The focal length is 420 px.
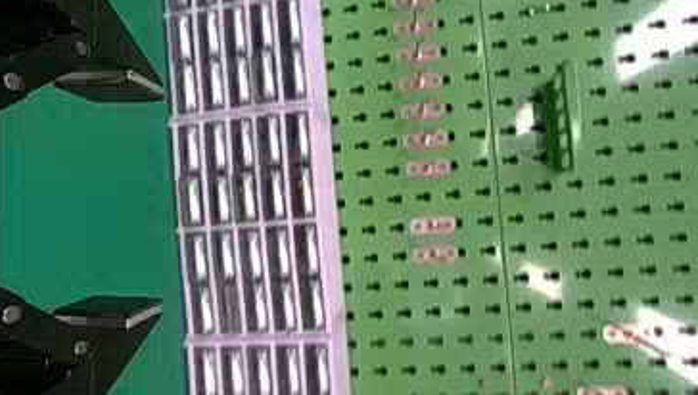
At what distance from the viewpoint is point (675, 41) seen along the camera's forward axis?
2.211ft

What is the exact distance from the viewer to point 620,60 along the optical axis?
68.8cm

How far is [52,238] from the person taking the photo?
39.6 cm

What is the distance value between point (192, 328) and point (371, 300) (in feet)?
0.98

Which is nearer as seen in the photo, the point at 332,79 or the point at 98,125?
the point at 98,125

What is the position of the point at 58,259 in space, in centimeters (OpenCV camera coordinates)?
(-28.8, 6.2, 40.1)

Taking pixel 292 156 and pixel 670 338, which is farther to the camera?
pixel 670 338

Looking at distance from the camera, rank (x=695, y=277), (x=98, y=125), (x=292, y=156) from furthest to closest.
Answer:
(x=695, y=277), (x=292, y=156), (x=98, y=125)

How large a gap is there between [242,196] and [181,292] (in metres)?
0.17

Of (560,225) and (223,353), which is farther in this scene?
(560,225)

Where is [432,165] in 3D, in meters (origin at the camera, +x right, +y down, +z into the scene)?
(0.144, -0.055, 0.721)

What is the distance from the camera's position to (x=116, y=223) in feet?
1.60

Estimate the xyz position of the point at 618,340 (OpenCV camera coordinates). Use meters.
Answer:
(0.440, 0.234, 0.676)

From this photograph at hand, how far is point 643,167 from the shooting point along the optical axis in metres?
0.68

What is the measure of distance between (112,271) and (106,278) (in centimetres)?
1.2

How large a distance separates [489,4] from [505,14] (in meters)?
0.03

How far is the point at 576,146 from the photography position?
620 mm

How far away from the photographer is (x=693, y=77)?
2.197 feet

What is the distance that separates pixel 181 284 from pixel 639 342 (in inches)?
28.84

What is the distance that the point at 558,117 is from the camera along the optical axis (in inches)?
26.16

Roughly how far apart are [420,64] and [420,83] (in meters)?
0.03

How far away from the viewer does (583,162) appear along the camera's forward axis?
62.3 cm

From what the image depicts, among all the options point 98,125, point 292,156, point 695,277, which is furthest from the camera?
point 695,277
